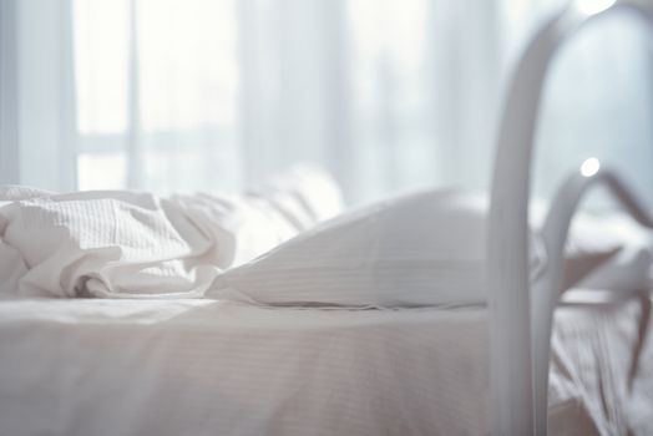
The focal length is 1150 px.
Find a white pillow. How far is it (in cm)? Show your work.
Position in the image: (375, 258)
Endpoints: (208, 290), (537, 260)
Apparent size = √((537 - 208)² + (290 - 260)²) = 330 px
True size ≈ 48.0 cm
Depth = focal length × true size / apparent size = 1150 × 48.0 / 330 = 167.3 cm
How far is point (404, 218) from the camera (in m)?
1.73
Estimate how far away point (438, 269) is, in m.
1.70
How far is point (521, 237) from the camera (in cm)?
128.4
